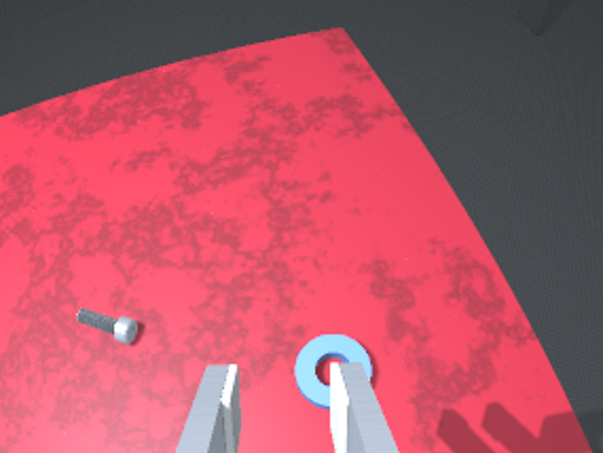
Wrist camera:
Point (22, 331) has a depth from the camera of 42 centimeters.
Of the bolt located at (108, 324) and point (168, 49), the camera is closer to the bolt located at (108, 324).
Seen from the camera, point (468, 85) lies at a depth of 173 centimeters.
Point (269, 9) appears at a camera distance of 202 centimeters.
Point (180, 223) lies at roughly 49 centimeters from the camera.
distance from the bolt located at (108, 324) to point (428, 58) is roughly 179 centimeters
